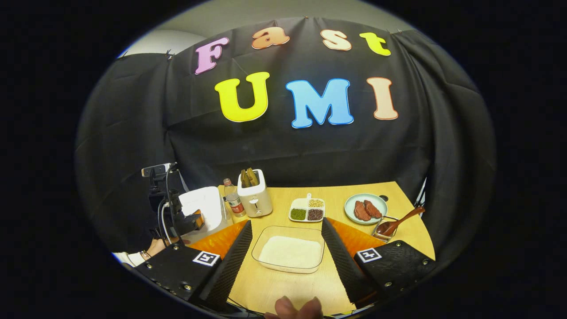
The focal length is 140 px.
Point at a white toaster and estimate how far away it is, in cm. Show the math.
Location: (253, 195)
Endpoints: (239, 198), (267, 190)
Apparent size = sqrt((267 - 239)^2 + (198 - 190)^2) = 29 px
Physical size: about 11.8 cm
Distance = focal length * physical size / apparent size = 140 * 11.8 / 29 = 57.0 cm
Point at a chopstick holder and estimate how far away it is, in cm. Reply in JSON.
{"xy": [383, 237], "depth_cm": 30.4}
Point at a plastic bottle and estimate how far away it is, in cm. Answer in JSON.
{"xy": [232, 199], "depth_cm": 56.2}
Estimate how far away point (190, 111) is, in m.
0.70
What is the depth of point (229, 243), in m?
0.09
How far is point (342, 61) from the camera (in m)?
0.55
